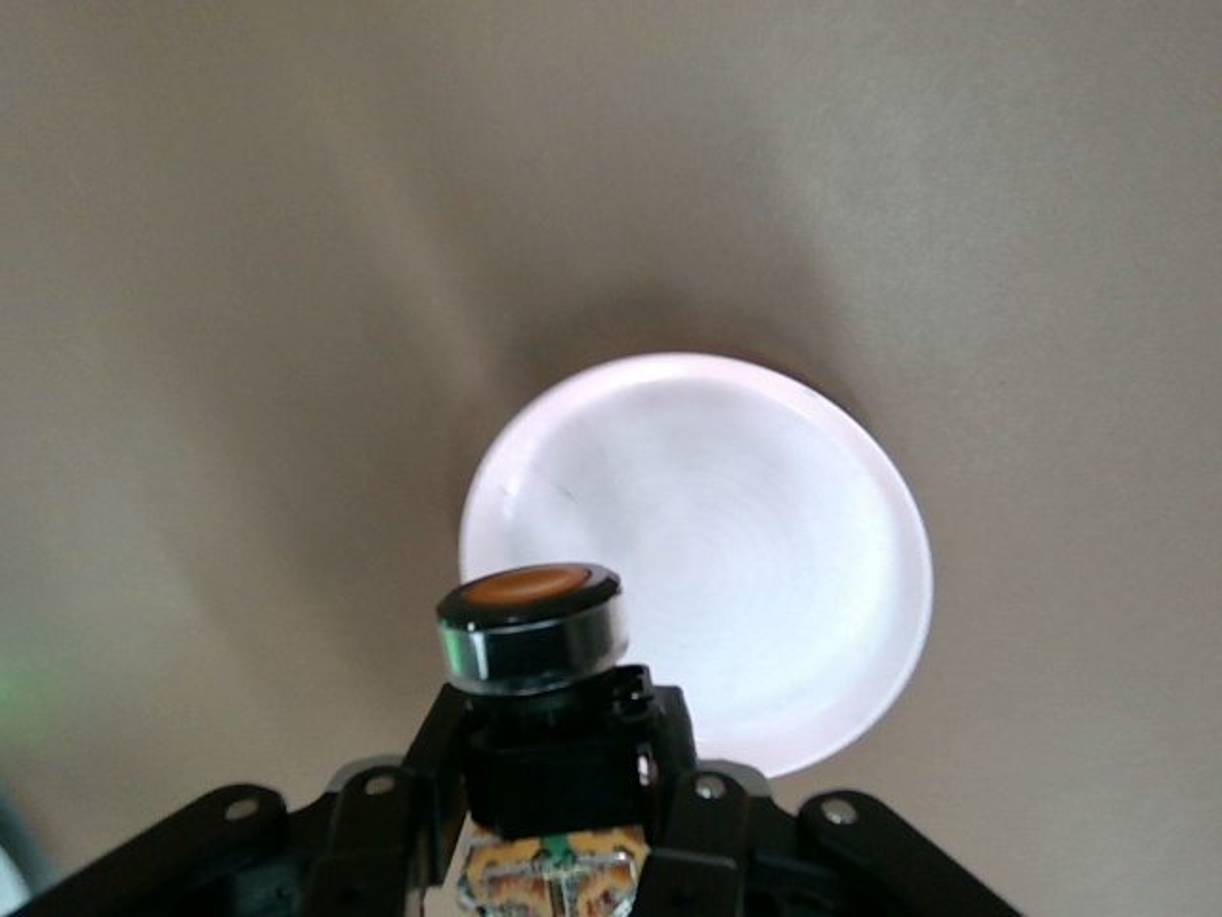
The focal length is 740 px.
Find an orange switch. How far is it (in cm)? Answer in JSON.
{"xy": [533, 640], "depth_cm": 12.8}
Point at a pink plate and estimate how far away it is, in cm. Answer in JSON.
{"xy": [764, 575], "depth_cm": 29.5}
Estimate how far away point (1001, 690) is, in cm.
29.3
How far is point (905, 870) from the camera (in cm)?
9.7
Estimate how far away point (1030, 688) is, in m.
0.291
